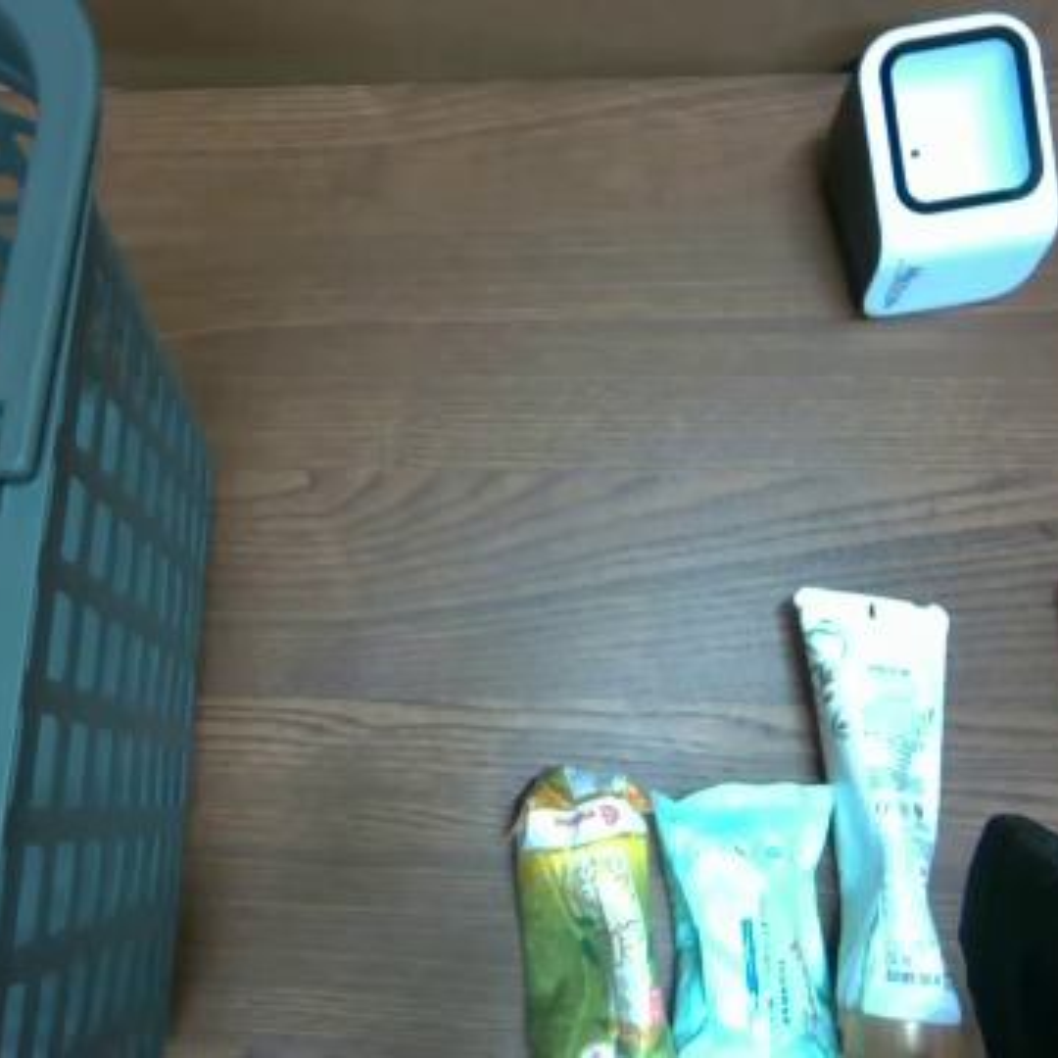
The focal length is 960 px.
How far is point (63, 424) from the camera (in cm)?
26.8
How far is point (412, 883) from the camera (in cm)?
45.8
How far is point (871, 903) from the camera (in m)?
0.400
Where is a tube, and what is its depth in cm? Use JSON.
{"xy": [874, 636], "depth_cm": 45.3}
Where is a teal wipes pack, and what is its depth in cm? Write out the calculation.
Pixel: (745, 833)
Edge pixels: (673, 923), (817, 920)
Size in pixels = sqrt((817 - 673)^2 + (923 - 920)^2) = 144 px
Real size: about 6.2 cm
Distance = focal length * real size / size in pixels = 960 * 6.2 / 144 = 41.3 cm
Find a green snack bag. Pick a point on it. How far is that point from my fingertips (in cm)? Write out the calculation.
Where the fingertips would meet: pixel (436, 869), depth: about 9.5 cm
Green snack bag: pixel (580, 827), depth: about 42.0 cm
Forward = object depth - fingertip depth = 42.0 - 9.5 = 32.5 cm
Right of the fingertips: about 6.0 cm
Down from the fingertips: about 9.6 cm
Total distance = sqrt(forward^2 + right^2 + down^2) = sqrt(32.5^2 + 6.0^2 + 9.6^2) = 34.4 cm
